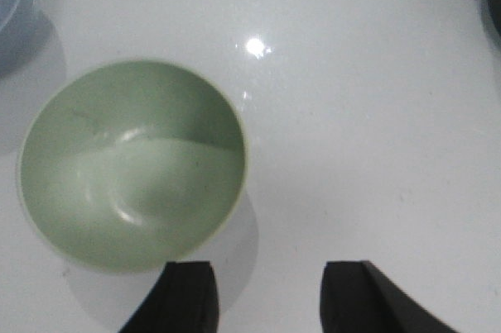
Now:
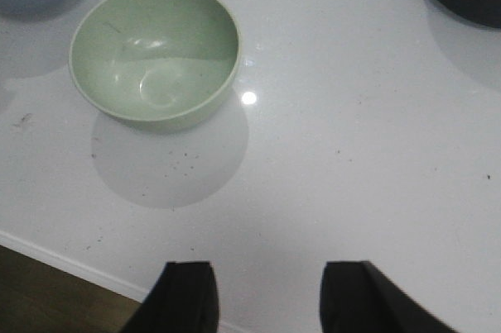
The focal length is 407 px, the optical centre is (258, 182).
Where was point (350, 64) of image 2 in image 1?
[390, 144]
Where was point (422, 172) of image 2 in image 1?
[482, 301]
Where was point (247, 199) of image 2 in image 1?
out of view
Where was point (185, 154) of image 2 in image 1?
hidden
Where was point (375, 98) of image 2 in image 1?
[422, 194]
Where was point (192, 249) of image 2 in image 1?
out of view
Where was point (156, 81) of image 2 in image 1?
[141, 173]
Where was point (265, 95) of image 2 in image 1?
[280, 190]
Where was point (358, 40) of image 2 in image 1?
[401, 108]
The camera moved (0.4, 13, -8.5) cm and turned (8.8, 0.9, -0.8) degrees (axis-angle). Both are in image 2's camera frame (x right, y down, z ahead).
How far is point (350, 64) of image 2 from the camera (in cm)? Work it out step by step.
In image 1: (390, 144)
Lens distortion: small
Corrected for the turn = (390, 144) rotated by (-8.8, -0.9, 0.8) degrees = (383, 208)
Parallax in y = 208 − 64 = 144 px
Pixels from centre = 208 − 182 = 26 px
Depth = (focal length × move down − pixels from centre × move ahead) ÷ parallax = (407 × 13 − 26 × (-8.5)) ÷ 144 = (5291 − (-221)) ÷ 144 = 5512 ÷ 144 = 38.3 cm
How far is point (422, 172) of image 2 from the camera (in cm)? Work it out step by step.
In image 1: (482, 301)
Lens distortion: small
Corrected for the turn = (482, 301) rotated by (-8.8, -0.9, 0.8) degrees = (485, 375)
Parallax in y = 375 − 172 = 203 px
Pixels from centre = 375 − 182 = 193 px
Depth = (focal length × move down − pixels from centre × move ahead) ÷ parallax = (407 × 13 − 193 × (-8.5)) ÷ 203 = (5291 − (-1640.5)) ÷ 203 = 6931.5 ÷ 203 = 34.1 cm
